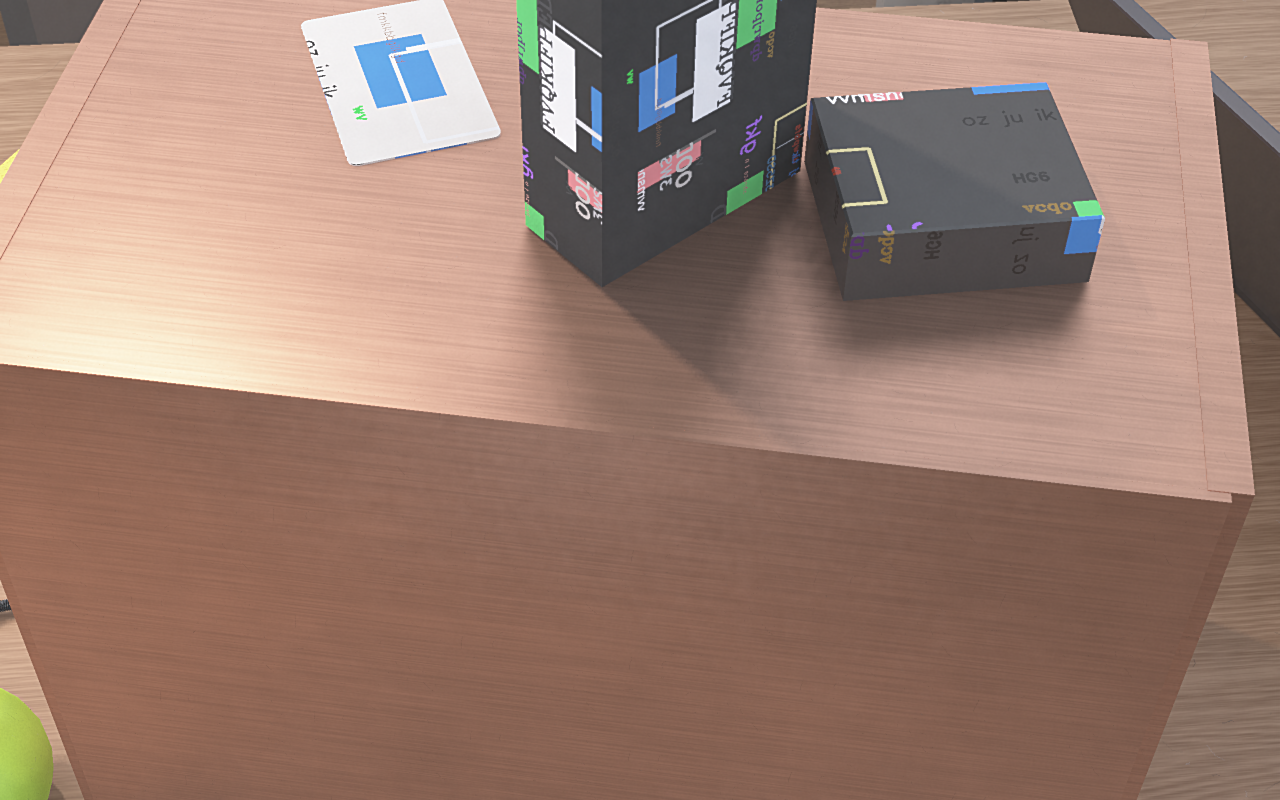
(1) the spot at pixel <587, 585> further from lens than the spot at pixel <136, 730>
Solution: no
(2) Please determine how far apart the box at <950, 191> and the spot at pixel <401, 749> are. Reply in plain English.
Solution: A straight line from the box at <950, 191> to the spot at pixel <401, 749> would be 295 mm long.
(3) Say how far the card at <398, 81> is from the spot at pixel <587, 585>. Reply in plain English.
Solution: Measured point to point, the card at <398, 81> and the spot at pixel <587, 585> are 196 mm apart.
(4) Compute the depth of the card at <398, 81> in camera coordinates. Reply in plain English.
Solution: The camera is separated from the card at <398, 81> by 679 mm.
